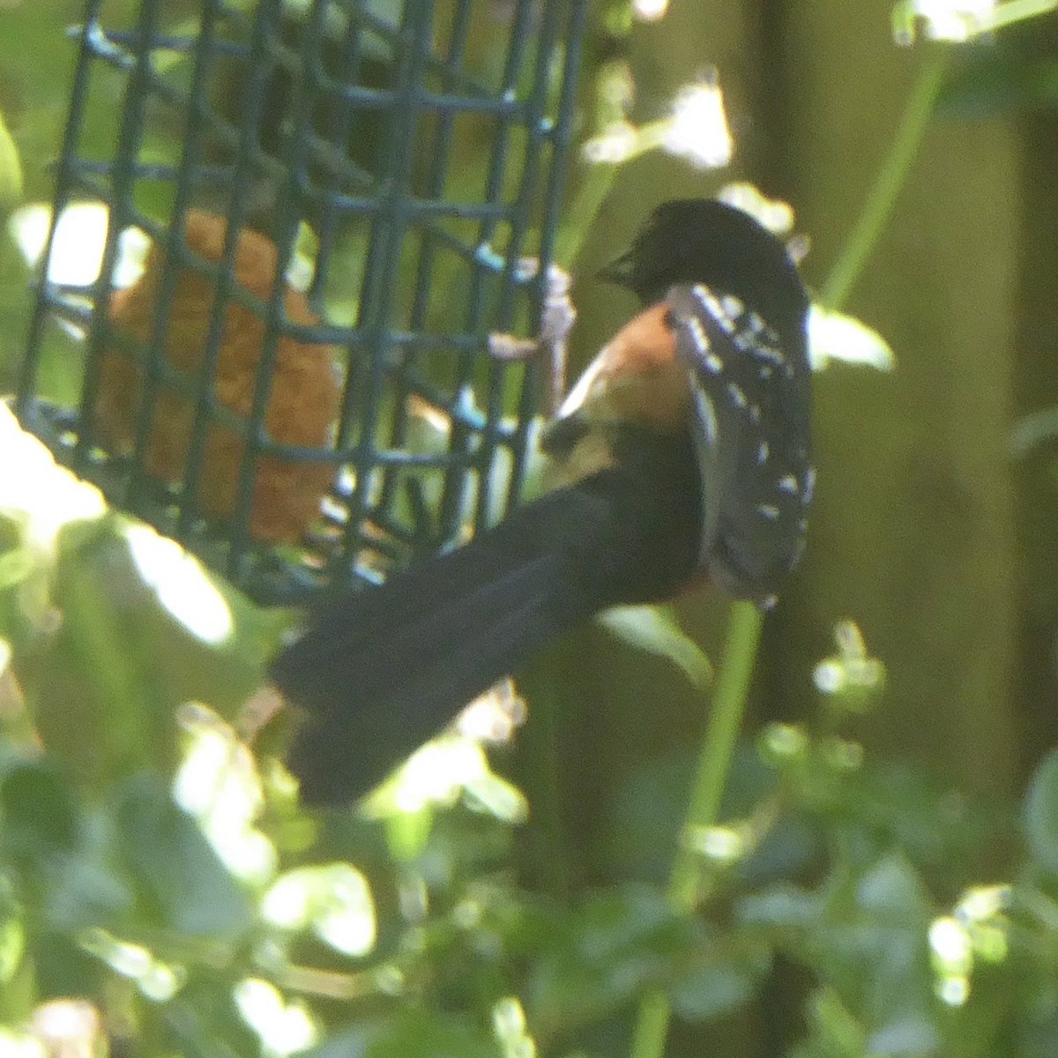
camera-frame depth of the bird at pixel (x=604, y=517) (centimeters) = 57
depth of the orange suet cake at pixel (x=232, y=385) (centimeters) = 52
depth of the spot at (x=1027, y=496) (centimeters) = 68
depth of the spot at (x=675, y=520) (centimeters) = 59
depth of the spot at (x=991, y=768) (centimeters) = 69
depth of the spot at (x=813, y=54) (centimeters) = 69
